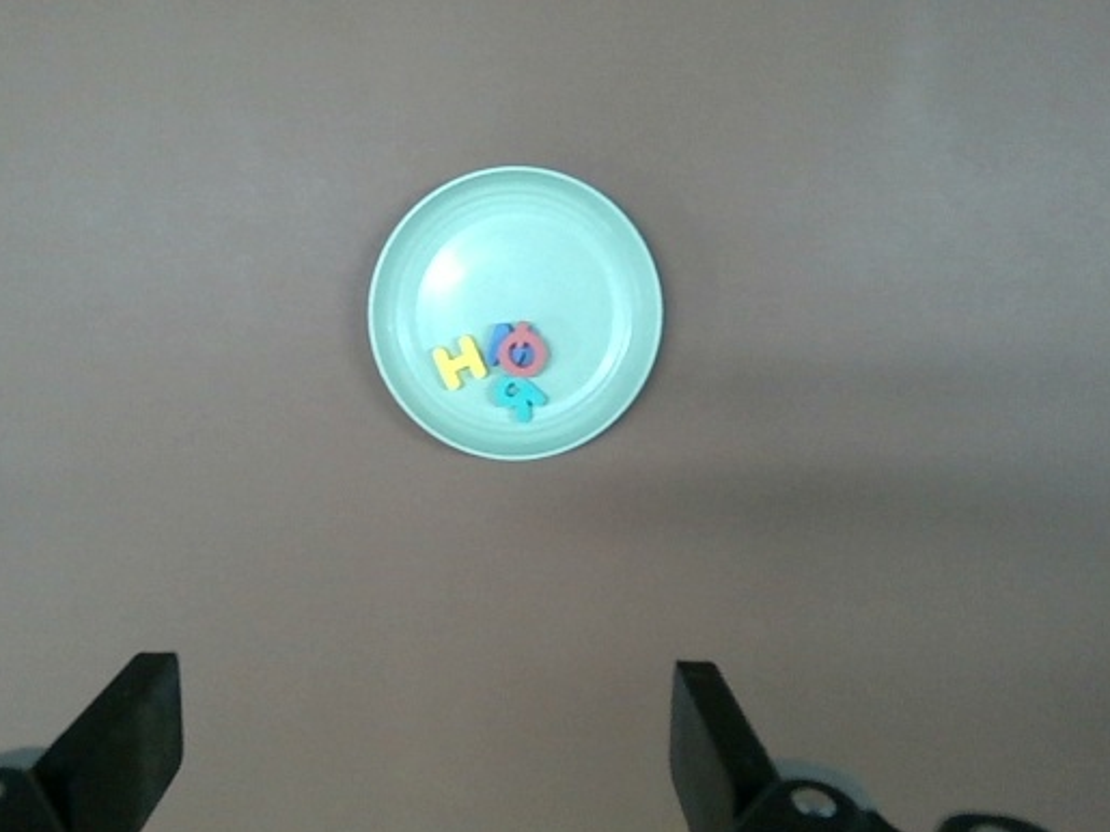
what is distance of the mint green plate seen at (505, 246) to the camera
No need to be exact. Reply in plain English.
The depth is 59 cm.
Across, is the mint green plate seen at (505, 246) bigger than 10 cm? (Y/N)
Y
